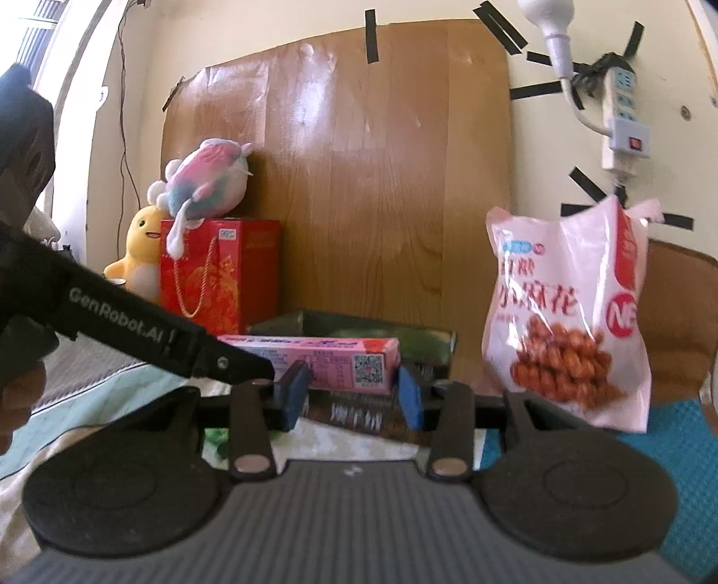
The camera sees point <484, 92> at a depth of 37.8 centimeters.
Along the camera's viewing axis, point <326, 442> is 27.2 centimeters out.
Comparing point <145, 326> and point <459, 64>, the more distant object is point <459, 64>.
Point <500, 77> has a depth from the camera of 36.7 centimeters.
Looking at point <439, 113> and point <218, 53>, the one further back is point <218, 53>.
